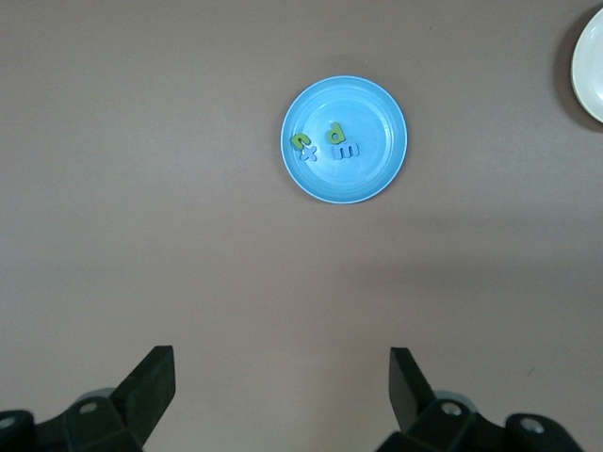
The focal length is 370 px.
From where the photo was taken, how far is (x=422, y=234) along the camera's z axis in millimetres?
613

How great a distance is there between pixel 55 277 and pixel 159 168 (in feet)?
0.94

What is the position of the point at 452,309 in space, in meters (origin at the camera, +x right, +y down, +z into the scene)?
(0.256, 0.137, 0.627)

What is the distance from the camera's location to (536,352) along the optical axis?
62.9 cm

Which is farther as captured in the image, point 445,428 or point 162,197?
point 162,197

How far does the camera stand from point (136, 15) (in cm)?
59.5

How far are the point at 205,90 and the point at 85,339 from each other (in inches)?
19.95

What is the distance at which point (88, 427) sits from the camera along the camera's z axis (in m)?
0.10

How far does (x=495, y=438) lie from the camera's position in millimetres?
99

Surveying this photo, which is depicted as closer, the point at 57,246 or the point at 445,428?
the point at 445,428

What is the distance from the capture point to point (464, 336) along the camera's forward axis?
0.63 meters

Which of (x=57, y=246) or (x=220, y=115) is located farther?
(x=57, y=246)

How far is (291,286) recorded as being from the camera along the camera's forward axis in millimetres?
640

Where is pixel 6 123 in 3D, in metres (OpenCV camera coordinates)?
(-0.521, -0.186, 0.632)

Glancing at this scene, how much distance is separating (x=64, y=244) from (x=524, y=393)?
34.02 inches

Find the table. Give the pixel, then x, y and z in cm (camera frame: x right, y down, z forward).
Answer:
[281,362], at (-4.2, 23.9, 66.0)

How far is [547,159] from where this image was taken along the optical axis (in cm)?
58.5

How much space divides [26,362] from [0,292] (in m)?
0.14
